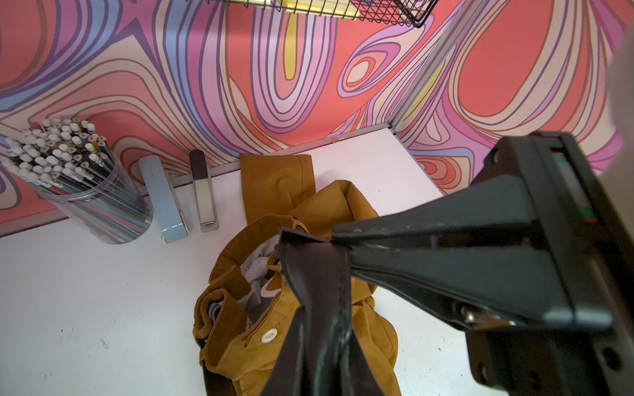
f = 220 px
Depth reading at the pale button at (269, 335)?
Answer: Approximately 0.22 m.
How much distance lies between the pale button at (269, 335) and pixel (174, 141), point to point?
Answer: Approximately 0.38 m.
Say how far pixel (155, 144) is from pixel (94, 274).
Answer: Approximately 0.22 m.
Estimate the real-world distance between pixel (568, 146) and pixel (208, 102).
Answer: Approximately 0.46 m.
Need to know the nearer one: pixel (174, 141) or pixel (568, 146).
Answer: Pixel (568, 146).
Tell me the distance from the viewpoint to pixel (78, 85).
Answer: Approximately 0.29 m.
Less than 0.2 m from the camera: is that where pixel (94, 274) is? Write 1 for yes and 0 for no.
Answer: 0
